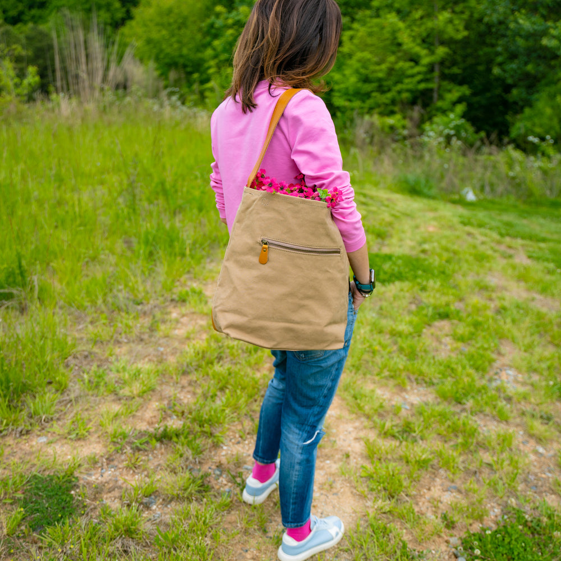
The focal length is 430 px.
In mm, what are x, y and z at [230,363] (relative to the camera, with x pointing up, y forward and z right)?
(-557, 2891, -338)

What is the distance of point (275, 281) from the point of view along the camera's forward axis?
1.26 m

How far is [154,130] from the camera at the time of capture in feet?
18.3

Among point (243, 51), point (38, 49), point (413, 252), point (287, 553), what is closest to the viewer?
point (243, 51)

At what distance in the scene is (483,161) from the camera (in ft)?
31.2

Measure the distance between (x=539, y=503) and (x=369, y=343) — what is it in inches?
57.6

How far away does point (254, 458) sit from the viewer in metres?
1.98

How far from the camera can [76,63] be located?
238 inches

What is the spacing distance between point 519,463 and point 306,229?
2.06 metres

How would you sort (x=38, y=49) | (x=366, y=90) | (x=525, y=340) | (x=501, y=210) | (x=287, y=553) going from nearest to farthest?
1. (x=287, y=553)
2. (x=525, y=340)
3. (x=501, y=210)
4. (x=366, y=90)
5. (x=38, y=49)

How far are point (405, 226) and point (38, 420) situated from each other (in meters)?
4.88

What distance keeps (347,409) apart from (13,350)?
1979mm

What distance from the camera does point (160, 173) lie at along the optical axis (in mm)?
4727

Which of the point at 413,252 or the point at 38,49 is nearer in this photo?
the point at 413,252

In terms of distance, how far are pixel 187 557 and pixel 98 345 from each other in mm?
1580

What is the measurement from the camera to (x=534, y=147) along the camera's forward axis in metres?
13.3

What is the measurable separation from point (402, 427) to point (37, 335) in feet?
7.37

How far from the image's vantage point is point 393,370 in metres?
3.05

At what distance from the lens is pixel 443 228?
604 cm

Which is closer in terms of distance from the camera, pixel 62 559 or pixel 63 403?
pixel 62 559

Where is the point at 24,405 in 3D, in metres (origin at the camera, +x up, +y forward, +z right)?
(-0.67, 2.30, -1.37)

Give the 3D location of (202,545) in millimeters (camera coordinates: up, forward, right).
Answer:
(-1075, 1744, -316)

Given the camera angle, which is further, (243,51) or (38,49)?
(38,49)
